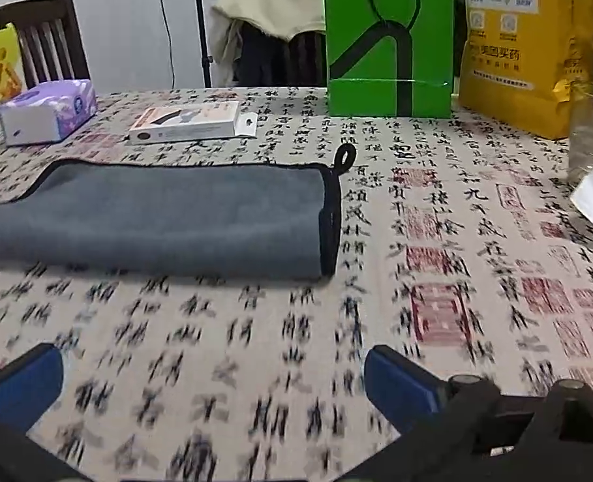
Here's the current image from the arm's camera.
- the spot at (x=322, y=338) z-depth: 0.280 meters
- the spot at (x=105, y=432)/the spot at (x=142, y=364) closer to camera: the spot at (x=105, y=432)
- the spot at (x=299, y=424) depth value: 0.227 meters
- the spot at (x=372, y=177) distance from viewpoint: 0.472 meters
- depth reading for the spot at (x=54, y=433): 0.211 meters
